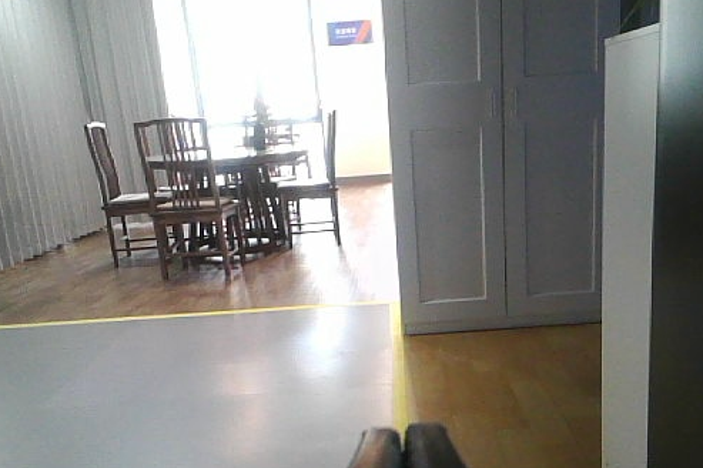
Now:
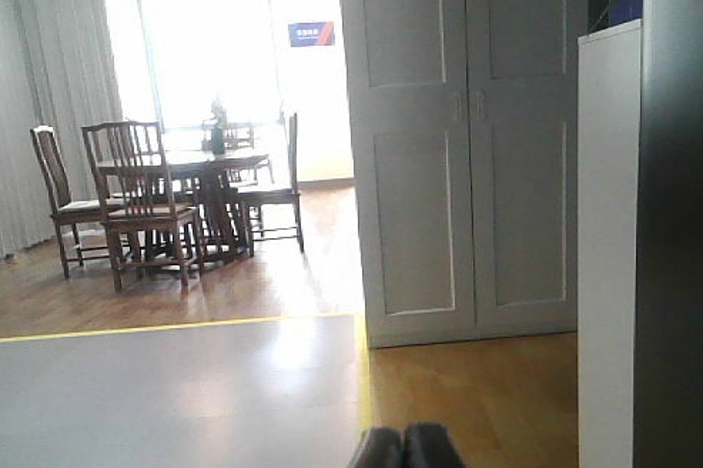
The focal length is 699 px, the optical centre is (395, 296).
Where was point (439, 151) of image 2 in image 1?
[474, 147]
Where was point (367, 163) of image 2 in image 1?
[404, 158]
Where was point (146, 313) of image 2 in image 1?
[191, 300]
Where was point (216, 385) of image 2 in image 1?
[258, 367]
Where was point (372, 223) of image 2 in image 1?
[408, 215]
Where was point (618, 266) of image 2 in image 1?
[638, 251]
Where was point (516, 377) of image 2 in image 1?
[545, 363]
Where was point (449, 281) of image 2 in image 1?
[481, 272]
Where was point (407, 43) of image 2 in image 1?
[444, 43]
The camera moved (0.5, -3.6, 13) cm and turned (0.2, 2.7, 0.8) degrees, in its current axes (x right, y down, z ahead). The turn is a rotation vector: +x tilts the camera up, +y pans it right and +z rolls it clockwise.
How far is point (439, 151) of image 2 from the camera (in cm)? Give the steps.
Same point in image 1: (474, 147)
Lens distortion: small
Corrected for the turn = (474, 147) rotated by (-0.2, -2.7, -0.8) degrees = (439, 149)
Shift in y = 149 − 151 = -2 px, too small to triangulate
Depth by eye ≈ 269.8 cm
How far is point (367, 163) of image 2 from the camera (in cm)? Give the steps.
Same point in image 1: (404, 158)
Lens distortion: small
Corrected for the turn = (404, 158) rotated by (-0.2, -2.7, -0.8) degrees = (369, 161)
Shift in x = 369 − 367 = 2 px, too small to triangulate
Depth by eye ≈ 270.2 cm
